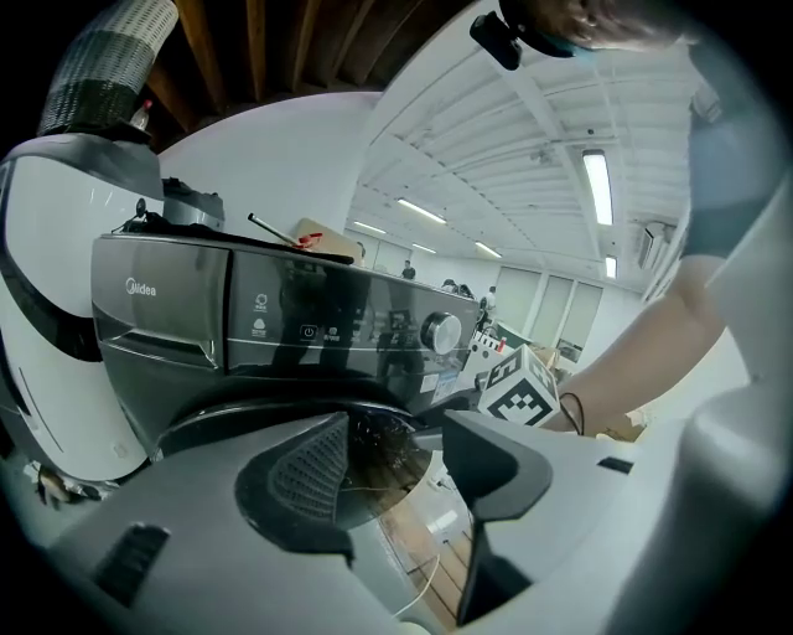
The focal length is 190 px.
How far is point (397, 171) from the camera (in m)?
2.738
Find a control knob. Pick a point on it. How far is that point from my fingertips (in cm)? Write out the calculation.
Where the fingertips would meet: at (409, 405), depth ≈ 11.0 cm
Control knob: at (441, 333), depth ≈ 27.8 cm
Forward = object depth - fingertip depth = 27.8 - 11.0 = 16.8 cm
Right of the fingertips ≈ 6.0 cm
Down from the fingertips ≈ -3.2 cm
Total distance = sqrt(forward^2 + right^2 + down^2) = sqrt(16.8^2 + 6.0^2 + (-3.2)^2) = 18.1 cm
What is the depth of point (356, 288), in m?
0.204
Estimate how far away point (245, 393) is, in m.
0.171
